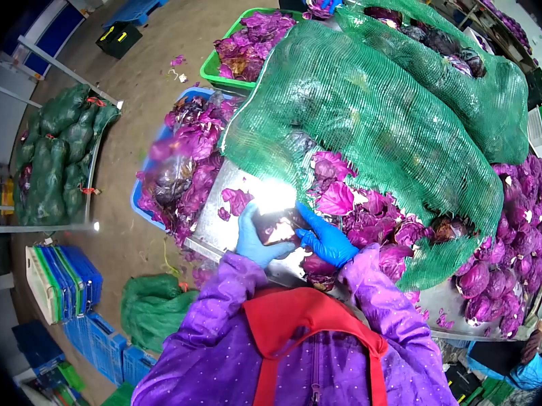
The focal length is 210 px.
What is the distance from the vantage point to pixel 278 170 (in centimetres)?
49.7

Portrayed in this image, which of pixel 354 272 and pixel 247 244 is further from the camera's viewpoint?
pixel 247 244

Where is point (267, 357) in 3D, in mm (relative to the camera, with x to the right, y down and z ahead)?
(-6, 176, 190)

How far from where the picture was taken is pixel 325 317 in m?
0.23

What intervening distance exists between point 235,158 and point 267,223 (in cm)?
18.2

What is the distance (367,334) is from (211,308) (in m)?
0.27

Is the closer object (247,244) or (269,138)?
(247,244)

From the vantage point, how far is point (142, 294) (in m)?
1.17

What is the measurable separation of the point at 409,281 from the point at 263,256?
40.7 centimetres

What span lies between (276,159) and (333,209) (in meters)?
0.18

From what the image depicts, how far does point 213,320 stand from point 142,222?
122.6 cm

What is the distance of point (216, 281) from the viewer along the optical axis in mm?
379

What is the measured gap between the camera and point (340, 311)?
264mm

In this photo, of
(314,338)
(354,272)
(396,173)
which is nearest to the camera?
(314,338)

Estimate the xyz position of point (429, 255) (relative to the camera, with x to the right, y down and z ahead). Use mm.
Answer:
(406, 134, 411)

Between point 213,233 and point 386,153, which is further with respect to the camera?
point 213,233

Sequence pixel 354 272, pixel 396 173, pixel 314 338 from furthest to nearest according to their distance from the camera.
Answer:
pixel 396 173, pixel 354 272, pixel 314 338

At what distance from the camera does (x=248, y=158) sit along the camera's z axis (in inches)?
19.13

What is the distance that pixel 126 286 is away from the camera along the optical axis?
3.758 feet

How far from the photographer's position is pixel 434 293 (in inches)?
18.13

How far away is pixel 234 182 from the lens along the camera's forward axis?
52.7 cm

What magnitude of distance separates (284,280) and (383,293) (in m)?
0.27

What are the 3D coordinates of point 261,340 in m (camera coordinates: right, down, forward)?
(-0.013, 0.165, 0.212)
